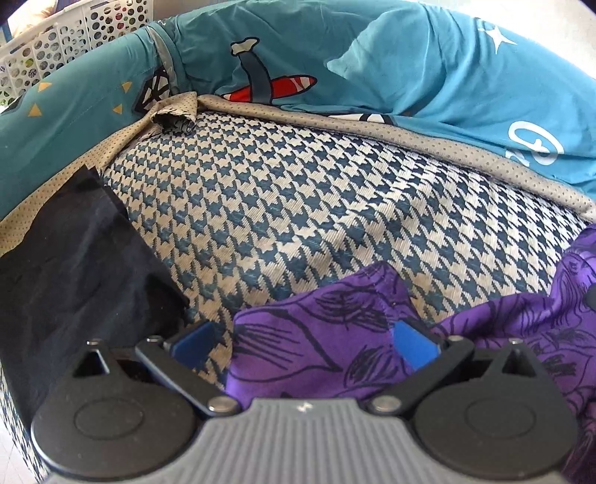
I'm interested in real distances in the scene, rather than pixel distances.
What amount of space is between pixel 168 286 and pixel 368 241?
143 mm

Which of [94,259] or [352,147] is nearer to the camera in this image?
[94,259]

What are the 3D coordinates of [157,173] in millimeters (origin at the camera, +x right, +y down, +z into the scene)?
(-163, -91, 266)

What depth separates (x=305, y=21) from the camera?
262mm

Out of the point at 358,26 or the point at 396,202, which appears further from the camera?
the point at 358,26

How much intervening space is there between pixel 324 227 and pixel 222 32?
13.90 inches

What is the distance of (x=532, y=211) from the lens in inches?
8.60

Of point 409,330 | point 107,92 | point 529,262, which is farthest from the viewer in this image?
point 107,92

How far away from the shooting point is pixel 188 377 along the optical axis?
69 mm

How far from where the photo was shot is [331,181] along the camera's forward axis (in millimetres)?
247

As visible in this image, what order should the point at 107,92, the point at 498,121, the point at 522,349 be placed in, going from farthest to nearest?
the point at 107,92
the point at 498,121
the point at 522,349

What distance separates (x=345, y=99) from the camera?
31.0 centimetres

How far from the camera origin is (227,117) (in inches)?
13.40

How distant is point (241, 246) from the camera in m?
0.213

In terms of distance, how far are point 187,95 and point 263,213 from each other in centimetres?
28.9

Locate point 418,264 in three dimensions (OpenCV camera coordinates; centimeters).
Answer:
(8.5, 0.6, 19.5)

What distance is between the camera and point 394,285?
169mm

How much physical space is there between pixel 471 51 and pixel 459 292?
26.4 centimetres

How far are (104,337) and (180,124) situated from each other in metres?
0.304

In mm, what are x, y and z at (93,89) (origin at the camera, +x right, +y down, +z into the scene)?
(-310, -245, 261)

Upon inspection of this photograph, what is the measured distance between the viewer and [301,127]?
309 mm

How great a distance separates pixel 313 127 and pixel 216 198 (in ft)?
0.484

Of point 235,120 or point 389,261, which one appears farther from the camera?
point 235,120
